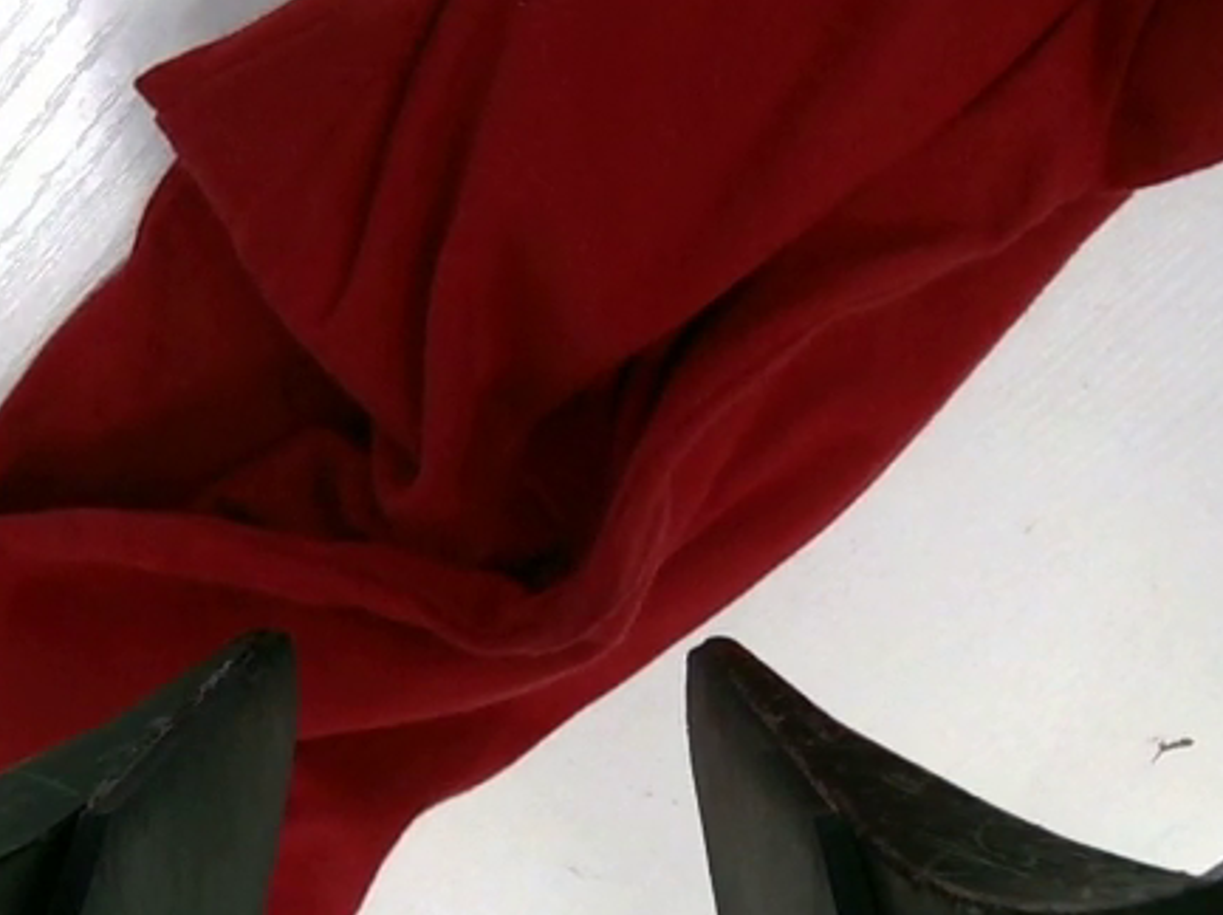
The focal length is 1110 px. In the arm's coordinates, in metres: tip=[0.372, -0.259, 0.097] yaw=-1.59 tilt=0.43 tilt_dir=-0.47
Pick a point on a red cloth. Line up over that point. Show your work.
Red cloth: at (574, 241)
Going straight down, the gripper lands at: (475, 577)
Error right in the image ≈ 0.016 m
Error up in the image ≈ 0.046 m
Image right, in the arm's axes = (cos(yaw), sin(yaw)) = (cos(-1.59), sin(-1.59)) = (-0.019, -1.000)
Image up, in the arm's axes = (-sin(yaw), cos(yaw)) = (1.000, -0.019)
Move = error right × image right + error up × image up = 0.016 × (-0.019, -1.000) + 0.046 × (1.000, -0.019) = (0.046, -0.017) m
Target = tip + move = (0.372, -0.259) + (0.046, -0.017) = (0.418, -0.276) m
Length of the move = √(0.046² + (-0.017)²) = 0.049 m
Lined up before moving (within 0.02 m)? 0.049 ≥ 0.02, so no
